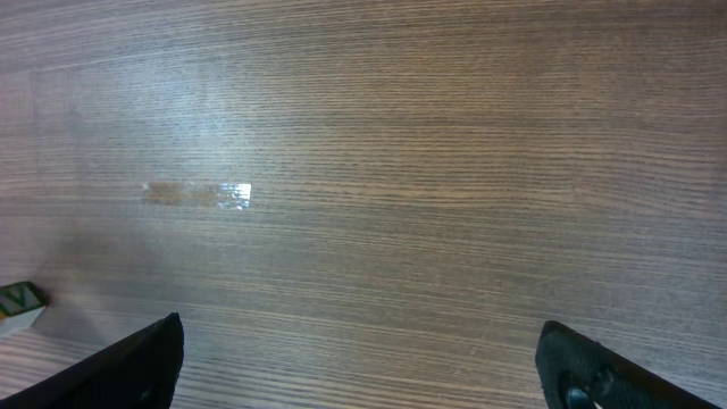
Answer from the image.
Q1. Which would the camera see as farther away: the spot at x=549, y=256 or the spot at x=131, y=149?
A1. the spot at x=131, y=149

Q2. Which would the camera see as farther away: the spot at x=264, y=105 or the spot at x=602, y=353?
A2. the spot at x=264, y=105

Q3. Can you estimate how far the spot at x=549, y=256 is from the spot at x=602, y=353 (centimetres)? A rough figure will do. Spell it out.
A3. seventeen centimetres

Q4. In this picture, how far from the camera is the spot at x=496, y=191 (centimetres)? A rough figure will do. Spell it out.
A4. twenty-three centimetres

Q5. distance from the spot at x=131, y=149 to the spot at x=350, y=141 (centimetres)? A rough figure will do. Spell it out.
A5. seventeen centimetres

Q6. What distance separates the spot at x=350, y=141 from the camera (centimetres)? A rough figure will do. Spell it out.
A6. twenty-five centimetres

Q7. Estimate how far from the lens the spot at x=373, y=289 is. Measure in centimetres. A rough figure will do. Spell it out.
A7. twenty-five centimetres

